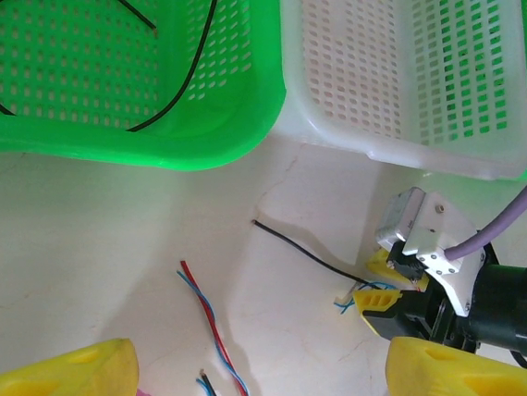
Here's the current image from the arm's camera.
**Question:** Should a centred tool travel towards or away from the right side of the frame to grab the green basket near 79,68?
A. away from
B. towards
**Answer:** A

**Question:** Would a small pan to the right move the white basket near 414,83 closer to the edge of the picture?
A. yes
B. no
**Answer:** B

